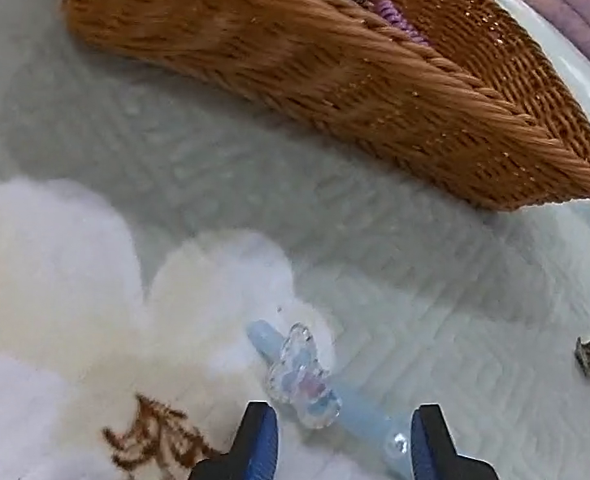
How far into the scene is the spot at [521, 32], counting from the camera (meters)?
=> Around 0.302 meters.
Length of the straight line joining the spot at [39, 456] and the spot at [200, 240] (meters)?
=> Around 0.078 meters.
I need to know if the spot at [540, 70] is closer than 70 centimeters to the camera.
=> Yes.
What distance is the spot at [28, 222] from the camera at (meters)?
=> Around 0.121 meters.
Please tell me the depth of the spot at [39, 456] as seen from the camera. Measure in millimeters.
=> Around 91 millimeters.
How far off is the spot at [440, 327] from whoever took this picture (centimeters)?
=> Around 18.0 centimeters.
